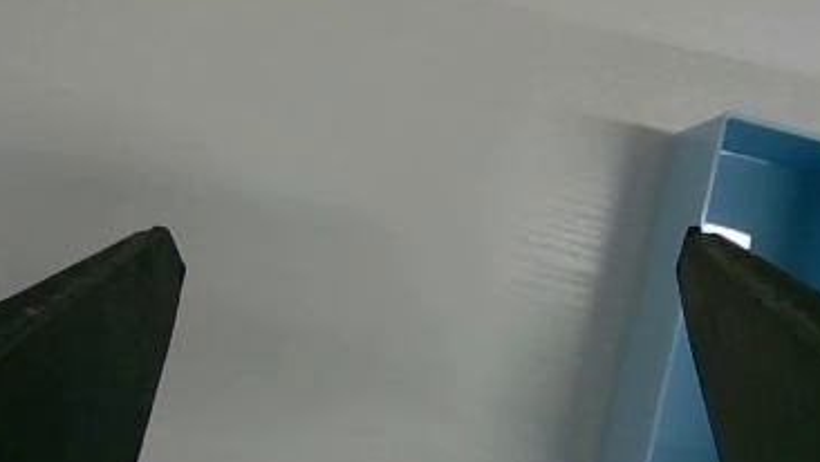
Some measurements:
**Question:** Is the end light blue bin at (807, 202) to the gripper's left or to its right?
**Answer:** Right.

